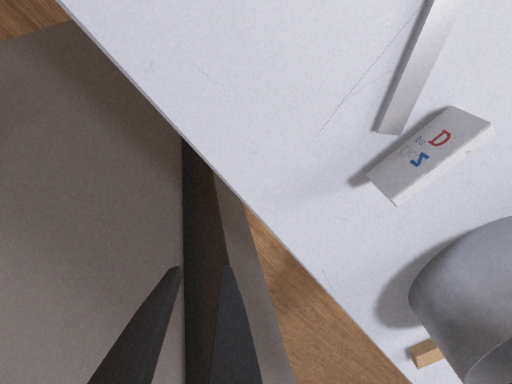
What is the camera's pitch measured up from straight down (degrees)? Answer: about 37 degrees
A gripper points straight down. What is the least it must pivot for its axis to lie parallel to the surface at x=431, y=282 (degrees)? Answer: about 2 degrees
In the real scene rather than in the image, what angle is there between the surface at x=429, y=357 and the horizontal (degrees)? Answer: about 0 degrees
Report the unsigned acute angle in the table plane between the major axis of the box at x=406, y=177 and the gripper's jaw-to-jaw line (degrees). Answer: about 43 degrees
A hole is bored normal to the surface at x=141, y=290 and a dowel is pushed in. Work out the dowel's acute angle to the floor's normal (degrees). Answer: about 90 degrees
